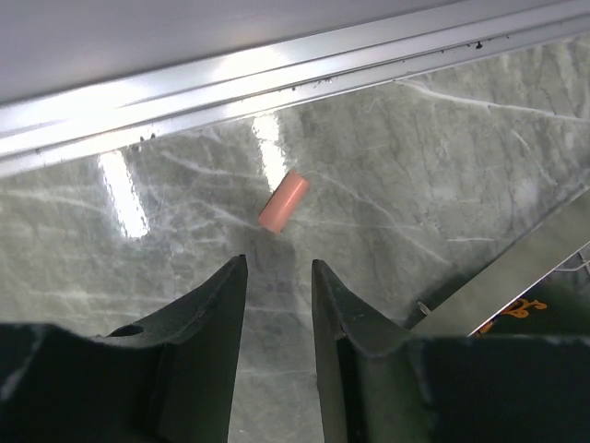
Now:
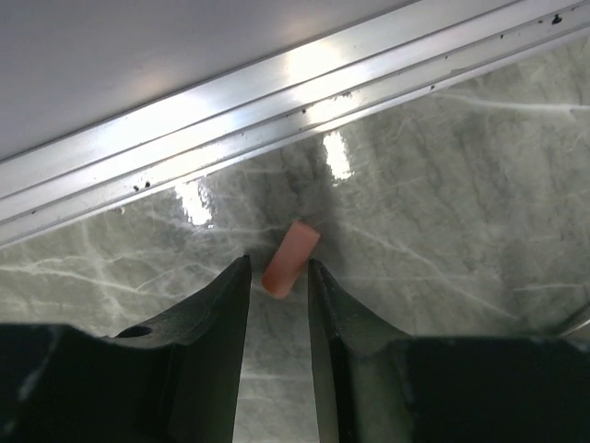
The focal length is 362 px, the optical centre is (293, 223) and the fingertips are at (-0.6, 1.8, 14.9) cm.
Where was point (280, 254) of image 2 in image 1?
[276, 199]
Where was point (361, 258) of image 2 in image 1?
[336, 206]
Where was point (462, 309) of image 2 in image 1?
[410, 254]
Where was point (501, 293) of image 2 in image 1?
[438, 243]
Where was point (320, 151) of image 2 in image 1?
[311, 115]
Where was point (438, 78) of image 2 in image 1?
[398, 75]
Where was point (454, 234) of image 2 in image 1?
[406, 192]
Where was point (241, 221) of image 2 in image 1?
[242, 167]
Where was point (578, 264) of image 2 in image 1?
[492, 223]
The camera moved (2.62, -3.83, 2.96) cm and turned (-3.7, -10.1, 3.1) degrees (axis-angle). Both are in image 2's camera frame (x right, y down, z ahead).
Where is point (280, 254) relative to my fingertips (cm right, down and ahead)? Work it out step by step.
Match in image 1: (276, 199)
Lens distortion: small
With the camera's turn undone = (276, 199) rotated by (3.7, 10.1, -3.1) degrees = (338, 174)
Parallax in y = 174 - 254 = -80 px
Pixels from centre = 174 - 223 = -49 px
Depth = (focal length * move down - pixels from centre * move ahead) / parallax = (362 * (-3.83) - (-49) * 2.96) / (-80) = (-1386.46 - (-145.04)) / (-80) = -1241.42 / (-80) = 15.5 cm
Right of the camera = (x - centre x) * depth / focal length = (280 - 293) * 15.5 / 362 = -0.6 cm
Down from the camera = (y - centre y) * depth / focal length = (254 - 223) * 15.5 / 362 = 1.3 cm
Offset = (right, down, depth) - fingertips = (-0.6, 1.3, 15.5) - (-0.6, 1.8, 14.9) = (0.0, -0.5, 0.6) cm
Would the fingertips close on that exact spot? maybe
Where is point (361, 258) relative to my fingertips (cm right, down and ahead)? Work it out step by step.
Match in image 1: (336, 206)
Lens distortion: small
With the camera's turn undone = (336, 206) rotated by (3.7, 10.1, -3.1) degrees = (402, 177)
Parallax in y = 177 - 258 = -81 px
Pixels from centre = 177 - 223 = -46 px
Depth = (focal length * move down - pixels from centre * move ahead) / parallax = (362 * (-3.83) - (-46) * 2.96) / (-81) = (-1386.46 - (-136.16)) / (-81) = -1250.3 / (-81) = 15.4 cm
Right of the camera = (x - centre x) * depth / focal length = (361 - 293) * 15.4 / 362 = 2.9 cm
Down from the camera = (y - centre y) * depth / focal length = (258 - 223) * 15.4 / 362 = 1.5 cm
Offset = (right, down, depth) - fingertips = (2.9, 1.5, 15.4) - (-0.6, 1.8, 14.9) = (3.5, -0.3, 0.5) cm
Would the fingertips close on that exact spot? maybe
